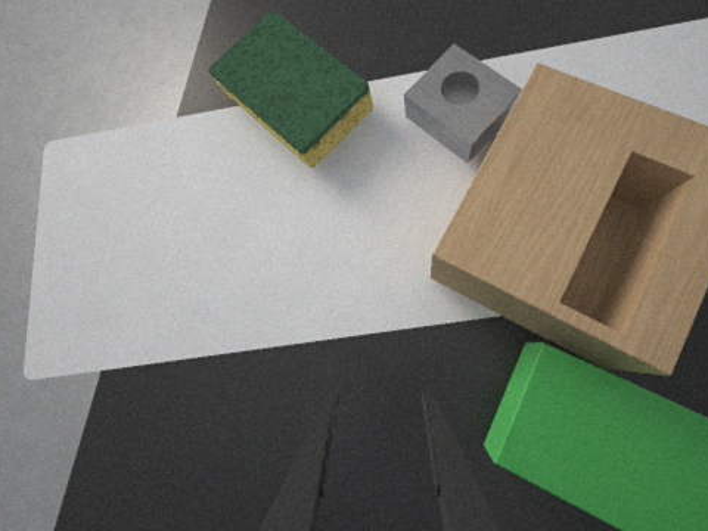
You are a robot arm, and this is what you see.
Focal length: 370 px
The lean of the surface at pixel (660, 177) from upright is 0°.
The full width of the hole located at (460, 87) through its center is 2.8 cm.
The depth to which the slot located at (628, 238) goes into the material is 4.8 cm.
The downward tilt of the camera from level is 73°.
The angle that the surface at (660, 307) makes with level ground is 0°.
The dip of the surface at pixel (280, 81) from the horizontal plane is 0°.
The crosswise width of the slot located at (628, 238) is 3.3 cm.
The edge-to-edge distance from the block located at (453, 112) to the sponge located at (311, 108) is 2.7 cm.
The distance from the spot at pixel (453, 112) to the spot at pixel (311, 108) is 10.3 cm.
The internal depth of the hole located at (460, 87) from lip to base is 1.1 cm.
